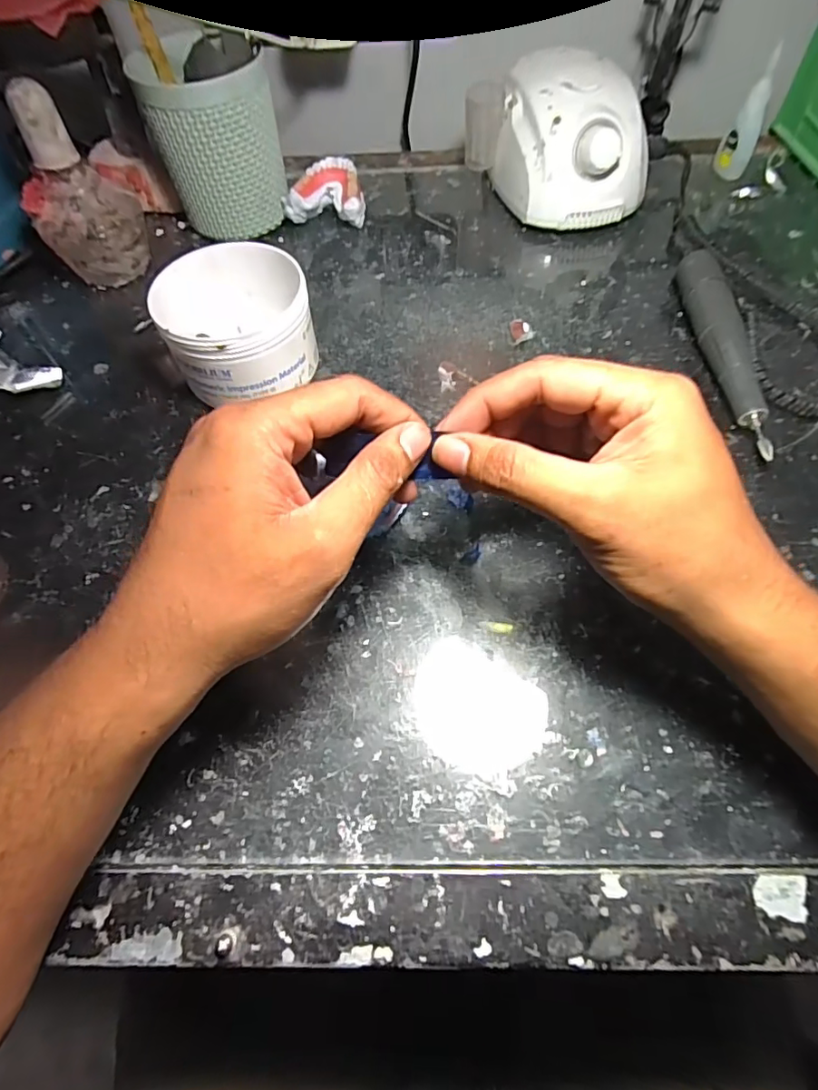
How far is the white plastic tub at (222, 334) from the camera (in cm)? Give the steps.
Endpoints: (151, 320), (307, 284)
Real span ~ 10.3 cm
Span in pixels = sqrt((307 - 151)**2 + (320 - 284)**2) = 160 px
Focal length ~ 530 px
Depth = focal length * real span / span in pixels = 530 * 10.3 / 160 = 34.1 cm
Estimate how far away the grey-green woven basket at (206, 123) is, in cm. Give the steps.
Endpoints: (181, 32), (258, 237)
Real span ~ 17.4 cm
Span in pixels = sqrt((258 - 181)**2 + (237 - 32)**2) = 219 px
Depth = focal length * real span / span in pixels = 530 * 17.4 / 219 = 42.1 cm
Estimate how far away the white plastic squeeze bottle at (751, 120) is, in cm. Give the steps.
Endpoints: (781, 43), (716, 174)
Real span ~ 12.1 cm
Span in pixels = sqrt((781 - 716)**2 + (174 - 43)**2) = 146 px
Depth = focal length * real span / span in pixels = 530 * 12.1 / 146 = 43.9 cm
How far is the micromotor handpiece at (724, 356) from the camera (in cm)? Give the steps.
Endpoints: (689, 252), (772, 460)
Real span ~ 14.5 cm
Span in pixels = sqrt((772 - 689)**2 + (460 - 252)**2) = 224 px
Depth = focal length * real span / span in pixels = 530 * 14.5 / 224 = 34.3 cm
